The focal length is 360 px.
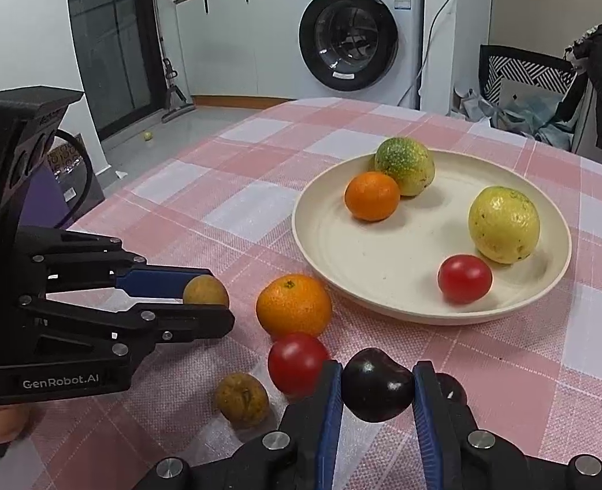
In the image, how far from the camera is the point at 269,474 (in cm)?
6.4

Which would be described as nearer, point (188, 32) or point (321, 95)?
point (321, 95)

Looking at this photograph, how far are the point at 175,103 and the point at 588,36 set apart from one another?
2.086 meters

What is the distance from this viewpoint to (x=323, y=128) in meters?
0.416

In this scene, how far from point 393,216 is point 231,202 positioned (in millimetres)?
140

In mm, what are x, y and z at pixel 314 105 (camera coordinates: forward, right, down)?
(505, 13, -210)

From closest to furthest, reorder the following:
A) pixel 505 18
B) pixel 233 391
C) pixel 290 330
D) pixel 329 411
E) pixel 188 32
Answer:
pixel 329 411, pixel 233 391, pixel 290 330, pixel 505 18, pixel 188 32

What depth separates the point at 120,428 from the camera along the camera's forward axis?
15.5 centimetres

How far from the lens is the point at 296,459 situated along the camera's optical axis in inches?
2.75

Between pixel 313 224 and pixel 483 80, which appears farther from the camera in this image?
pixel 483 80

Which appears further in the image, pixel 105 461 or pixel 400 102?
pixel 400 102

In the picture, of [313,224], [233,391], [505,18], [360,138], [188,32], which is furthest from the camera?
[188,32]

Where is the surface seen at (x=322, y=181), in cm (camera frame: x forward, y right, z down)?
(26.9, 1.5, -4.8)

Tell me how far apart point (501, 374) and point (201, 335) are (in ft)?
0.497

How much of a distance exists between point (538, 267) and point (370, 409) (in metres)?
0.154

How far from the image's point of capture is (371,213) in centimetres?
23.8

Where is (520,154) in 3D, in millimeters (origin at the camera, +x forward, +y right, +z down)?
(330, 237, -109)

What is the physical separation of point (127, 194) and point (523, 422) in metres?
0.407

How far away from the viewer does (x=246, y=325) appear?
19.7 cm

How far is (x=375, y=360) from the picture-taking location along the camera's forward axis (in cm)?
11.0

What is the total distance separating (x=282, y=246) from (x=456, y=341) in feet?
0.435

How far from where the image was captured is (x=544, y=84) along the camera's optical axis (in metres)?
1.125

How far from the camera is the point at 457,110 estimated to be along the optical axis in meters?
1.117
